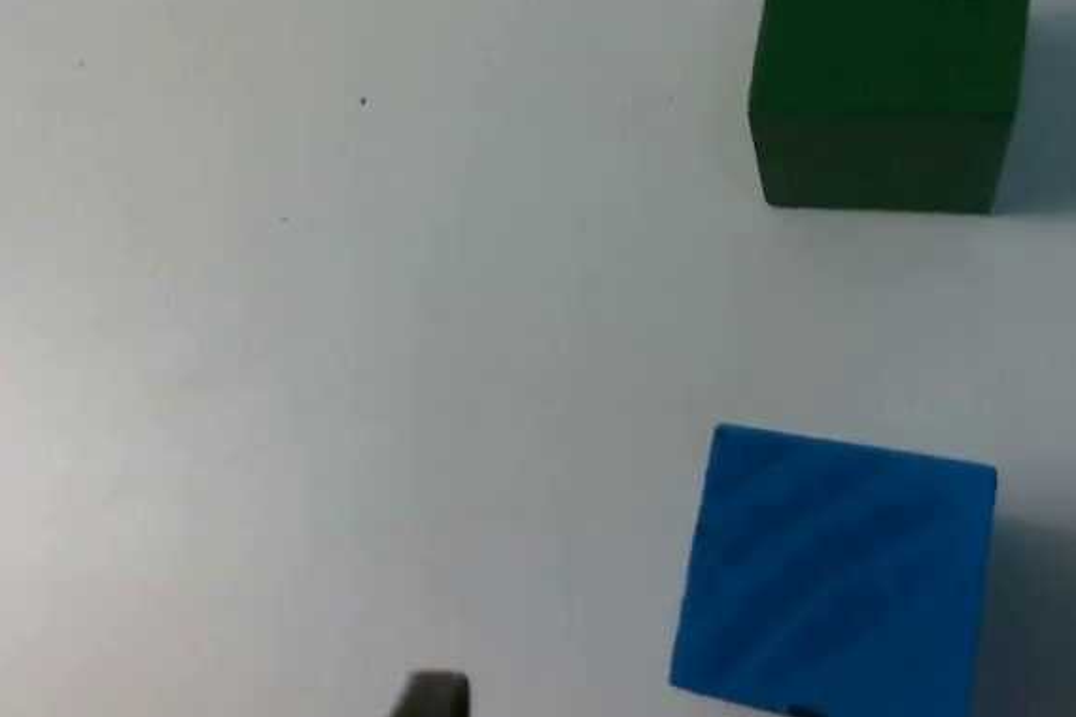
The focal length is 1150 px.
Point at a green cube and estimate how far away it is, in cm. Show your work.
Location: (885, 82)
Edge pixels: (751, 79), (1020, 87)
Size in the image = √((1020 - 751)² + (87 - 79)²) = 269 px
Actual size ≈ 4.9 cm
Distance from the camera = focal length · actual size / size in the image = 1150 · 4.9 / 269 = 20.9 cm
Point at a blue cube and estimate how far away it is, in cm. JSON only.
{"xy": [834, 585], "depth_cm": 19.6}
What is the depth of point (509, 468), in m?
0.278
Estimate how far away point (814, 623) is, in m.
0.196
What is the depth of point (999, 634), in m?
0.240
